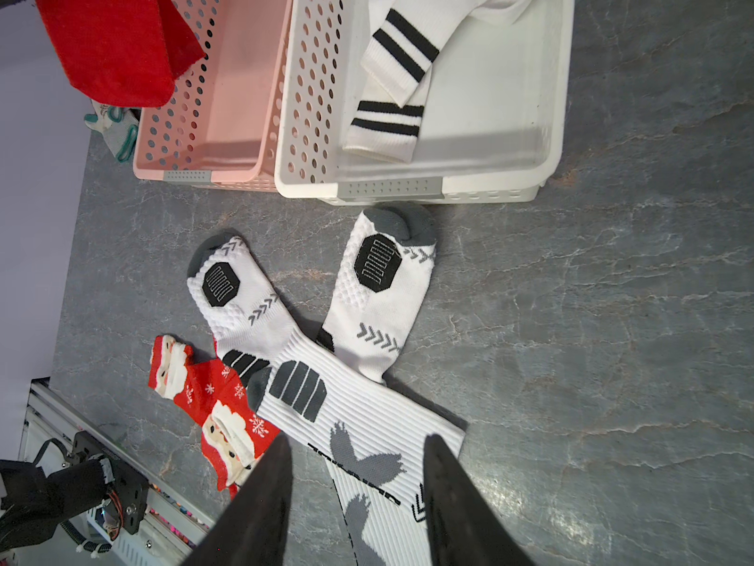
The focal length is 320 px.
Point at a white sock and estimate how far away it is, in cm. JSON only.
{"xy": [388, 256], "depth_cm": 29.9}
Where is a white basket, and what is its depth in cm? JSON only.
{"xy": [488, 150], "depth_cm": 27.0}
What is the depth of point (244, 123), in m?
0.406
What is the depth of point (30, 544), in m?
0.370
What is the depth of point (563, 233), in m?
0.244
